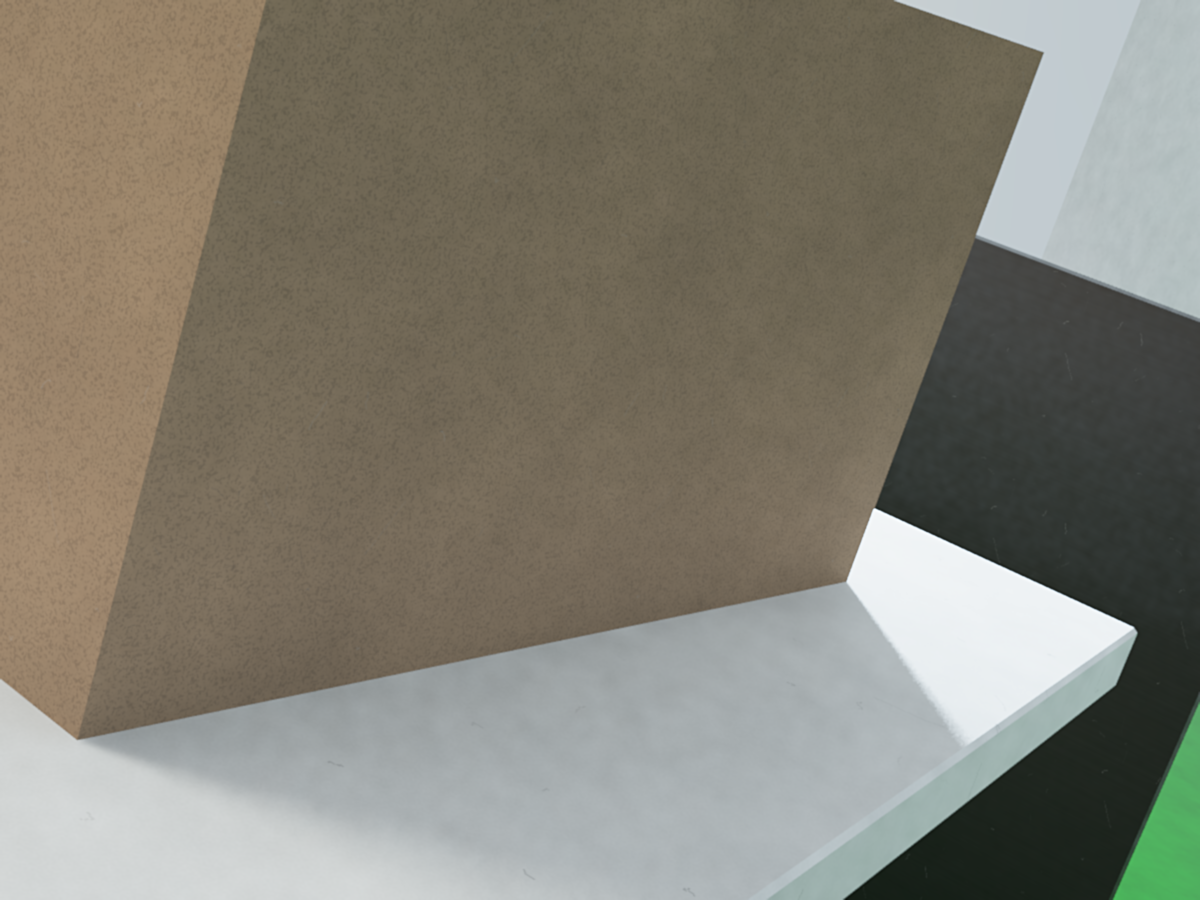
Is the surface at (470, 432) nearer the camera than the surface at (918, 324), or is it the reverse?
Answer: The surface at (470, 432)
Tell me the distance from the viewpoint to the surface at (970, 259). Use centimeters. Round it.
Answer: Roughly 106cm
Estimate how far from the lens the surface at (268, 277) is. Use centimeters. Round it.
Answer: Roughly 42cm
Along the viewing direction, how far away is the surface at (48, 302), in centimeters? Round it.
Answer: Roughly 43cm
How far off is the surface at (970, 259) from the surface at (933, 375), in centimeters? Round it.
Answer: Roughly 7cm
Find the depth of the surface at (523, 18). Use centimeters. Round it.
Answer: Roughly 45cm
